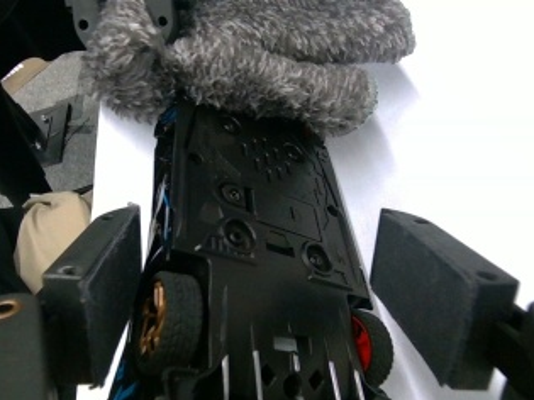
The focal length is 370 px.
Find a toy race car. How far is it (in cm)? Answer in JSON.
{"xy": [258, 334], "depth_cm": 7.3}
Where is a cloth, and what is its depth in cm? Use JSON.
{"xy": [260, 60], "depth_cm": 12.8}
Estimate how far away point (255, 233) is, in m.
0.088
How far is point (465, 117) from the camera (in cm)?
16.5
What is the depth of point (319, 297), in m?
0.085
